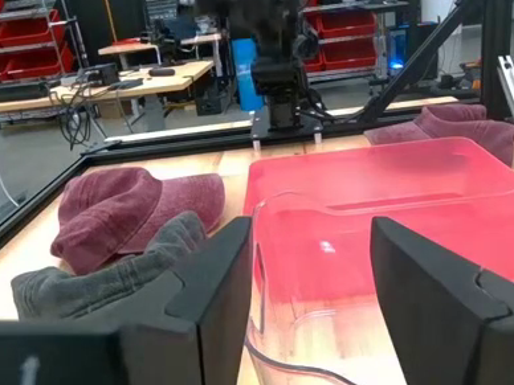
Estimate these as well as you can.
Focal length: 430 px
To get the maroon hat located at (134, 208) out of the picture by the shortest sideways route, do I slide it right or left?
left

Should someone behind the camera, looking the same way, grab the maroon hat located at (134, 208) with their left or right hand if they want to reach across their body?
right

